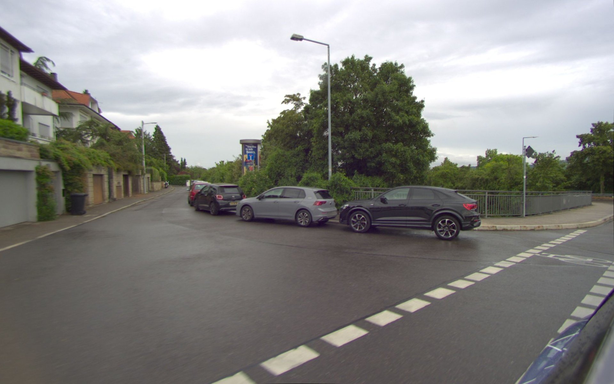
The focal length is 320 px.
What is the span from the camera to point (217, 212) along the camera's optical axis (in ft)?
52.0

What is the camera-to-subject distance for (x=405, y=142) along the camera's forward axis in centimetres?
1934

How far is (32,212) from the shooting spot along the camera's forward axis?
529 inches

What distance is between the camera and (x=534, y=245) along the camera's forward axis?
8.46 metres

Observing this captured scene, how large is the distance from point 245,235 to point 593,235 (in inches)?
444

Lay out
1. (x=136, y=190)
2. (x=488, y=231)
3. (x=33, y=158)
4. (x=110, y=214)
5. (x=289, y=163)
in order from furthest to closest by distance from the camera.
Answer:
1. (x=136, y=190)
2. (x=289, y=163)
3. (x=110, y=214)
4. (x=33, y=158)
5. (x=488, y=231)

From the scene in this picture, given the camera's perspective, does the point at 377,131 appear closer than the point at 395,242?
No

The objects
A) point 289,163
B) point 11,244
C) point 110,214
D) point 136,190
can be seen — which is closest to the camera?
point 11,244

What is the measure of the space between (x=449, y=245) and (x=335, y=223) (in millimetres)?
5058

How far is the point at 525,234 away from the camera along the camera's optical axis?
10363 millimetres

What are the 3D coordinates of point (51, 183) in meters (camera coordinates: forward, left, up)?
(14.10, 11.16, 0.20)

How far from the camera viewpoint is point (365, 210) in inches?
422

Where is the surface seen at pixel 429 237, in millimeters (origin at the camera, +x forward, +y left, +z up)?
(9631, -3852, -1428)

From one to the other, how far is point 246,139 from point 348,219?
14251mm

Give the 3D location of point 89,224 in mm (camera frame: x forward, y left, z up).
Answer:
(12540, 8428, -1370)

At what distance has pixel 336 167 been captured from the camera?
19.1m

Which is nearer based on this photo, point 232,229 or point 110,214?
point 232,229

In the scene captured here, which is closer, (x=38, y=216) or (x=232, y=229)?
(x=232, y=229)

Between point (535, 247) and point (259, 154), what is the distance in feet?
72.4

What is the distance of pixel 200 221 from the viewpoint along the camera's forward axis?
40.9 feet

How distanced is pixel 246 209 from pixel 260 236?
12.9 ft

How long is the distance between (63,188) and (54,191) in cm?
233

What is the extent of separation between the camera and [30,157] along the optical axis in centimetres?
1300
